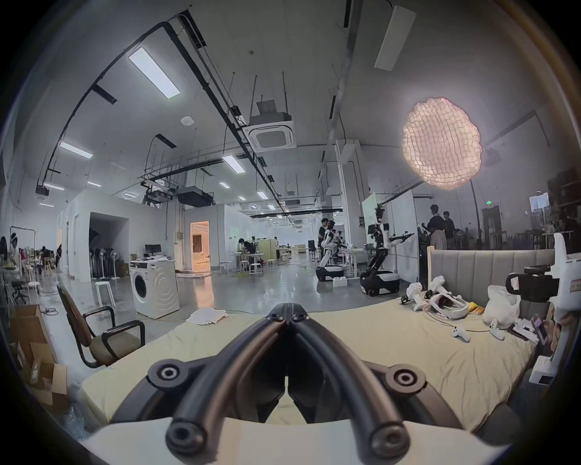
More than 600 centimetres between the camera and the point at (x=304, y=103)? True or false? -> false
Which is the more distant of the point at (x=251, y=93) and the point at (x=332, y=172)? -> the point at (x=332, y=172)
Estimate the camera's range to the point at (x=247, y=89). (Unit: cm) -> about 344 centimetres
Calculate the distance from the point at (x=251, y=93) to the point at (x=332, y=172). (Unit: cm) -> about 487 centimetres
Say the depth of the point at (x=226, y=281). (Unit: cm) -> about 499 centimetres
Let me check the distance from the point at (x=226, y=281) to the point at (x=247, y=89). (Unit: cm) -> about 563 centimetres
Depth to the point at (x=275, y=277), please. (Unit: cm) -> about 533 centimetres
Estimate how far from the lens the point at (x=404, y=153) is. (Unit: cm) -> about 133 centimetres
